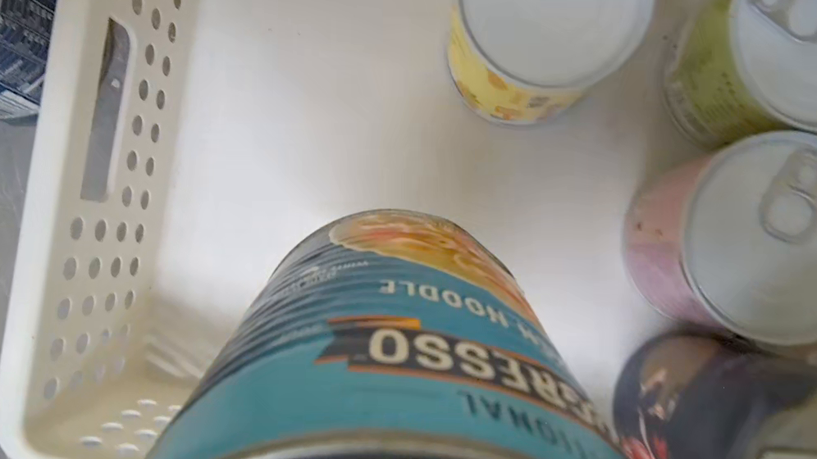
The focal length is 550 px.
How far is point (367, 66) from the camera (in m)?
0.279
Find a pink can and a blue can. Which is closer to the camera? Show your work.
Pink can: pixel (759, 232), depth ≈ 21.3 cm
Blue can: pixel (392, 334), depth ≈ 8.2 cm
Depths: 8.2 < 21.3
Closer: blue can
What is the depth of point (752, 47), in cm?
21.4
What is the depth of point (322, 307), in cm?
9.3
